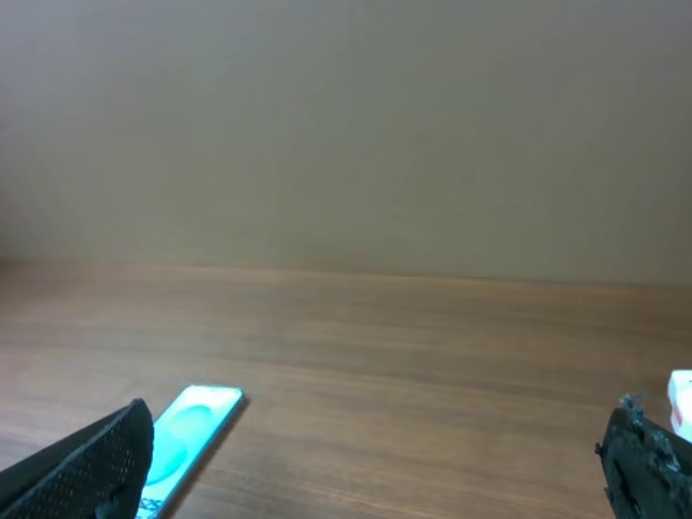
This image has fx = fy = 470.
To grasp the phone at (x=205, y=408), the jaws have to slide left.
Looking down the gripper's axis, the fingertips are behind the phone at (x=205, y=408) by 0.27 m.
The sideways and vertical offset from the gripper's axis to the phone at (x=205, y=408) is 0.17 m left and 0.24 m down.
